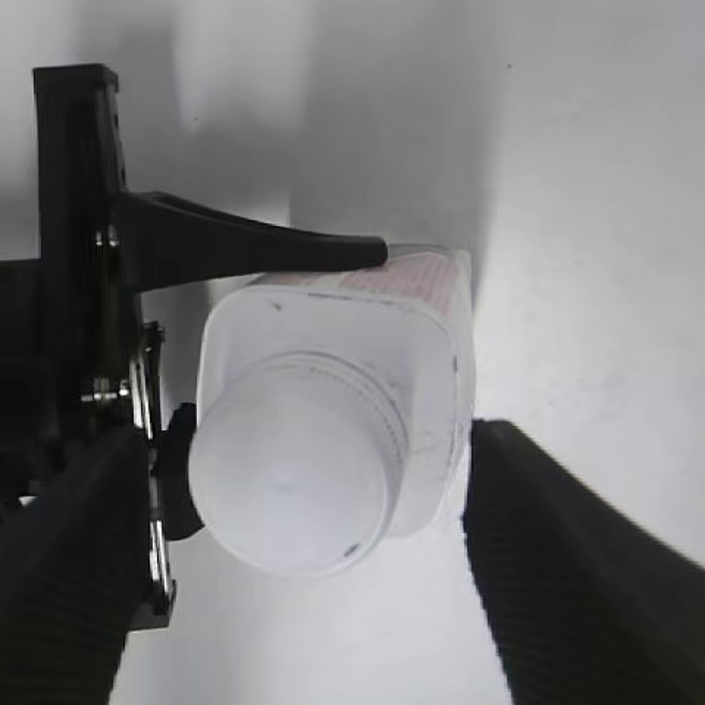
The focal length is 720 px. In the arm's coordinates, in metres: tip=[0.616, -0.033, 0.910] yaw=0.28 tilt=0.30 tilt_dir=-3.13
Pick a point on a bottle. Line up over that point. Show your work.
Bottle: at (337, 378)
Spot straight below the gripper: (318, 458)
Error right in the picture: about -0.001 m
Error up in the picture: about 0.009 m
Picture right, in the arm's axes = (cos(yaw), sin(yaw)) = (cos(0.28), sin(0.28)) = (0.961, 0.276)
Picture up, in the arm's axes = (-sin(yaw), cos(yaw)) = (-0.276, 0.961)
Move = error right * picture right + error up * picture up = -0.001 * (0.961, 0.276) + 0.009 * (-0.276, 0.961) = (-0.003, 0.008) m
New position = tip + move = (0.616, -0.033) + (-0.003, 0.008) = (0.613, -0.025) m
Distance to move = sqrt((-0.003)^2 + 0.008^2) = 0.009 m
Lined up before the move (within 0.02 m)? 0.009 < 0.02, so yes
